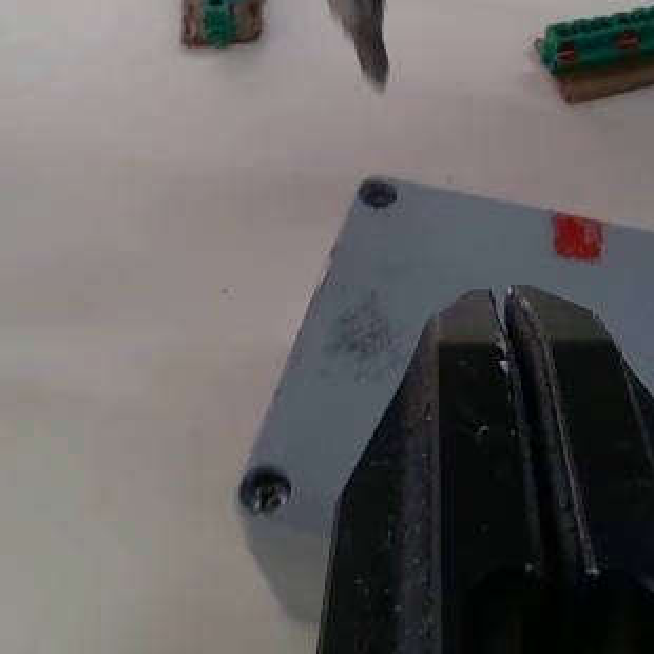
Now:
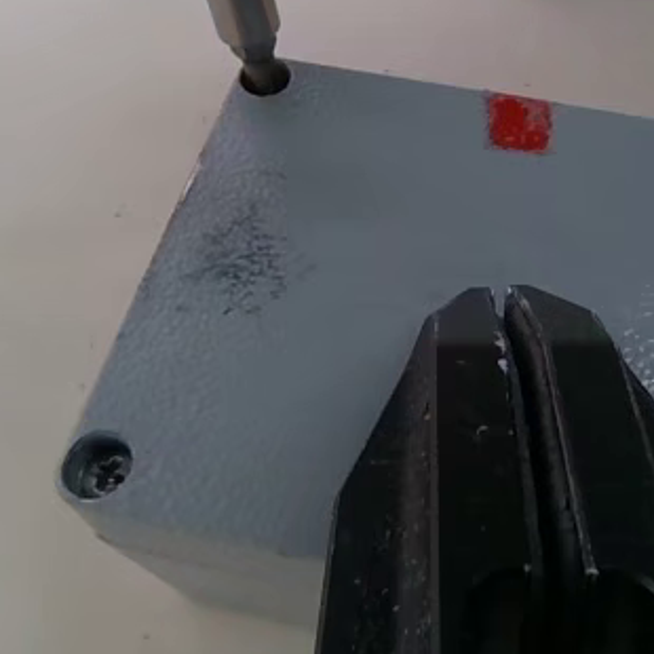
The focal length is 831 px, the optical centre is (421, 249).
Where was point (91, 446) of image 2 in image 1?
[257, 476]
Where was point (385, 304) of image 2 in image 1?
hidden
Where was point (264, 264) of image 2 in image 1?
[384, 342]
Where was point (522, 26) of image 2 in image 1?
[565, 145]
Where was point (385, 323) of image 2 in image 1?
hidden
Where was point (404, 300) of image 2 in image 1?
hidden
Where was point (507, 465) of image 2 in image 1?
on the gripper
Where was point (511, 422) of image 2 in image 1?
on the gripper
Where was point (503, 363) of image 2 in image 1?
on the gripper
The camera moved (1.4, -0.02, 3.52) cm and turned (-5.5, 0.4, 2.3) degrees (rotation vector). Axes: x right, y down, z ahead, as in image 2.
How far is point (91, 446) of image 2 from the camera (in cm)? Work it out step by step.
In image 1: (257, 476)
Lens distortion: small
With the camera's turn undone = (257, 476) rotated by (5.5, -0.4, -2.3) degrees = (262, 399)
Parallax in x = 262 - 91 = 171 px
Pixels from centre = 262 - 421 = -159 px
Depth = (focal length * move right - pixels from centre * move ahead) / parallax = (831 * 1.4 - (-159) * 3.52) / 171 = (1163.4 - (-559.68)) / 171 = 1723.08 / 171 = 10.1 cm
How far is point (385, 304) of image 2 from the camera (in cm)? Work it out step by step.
In image 1: hidden, so can't triangulate
Estimated depth ≈ 10.5 cm
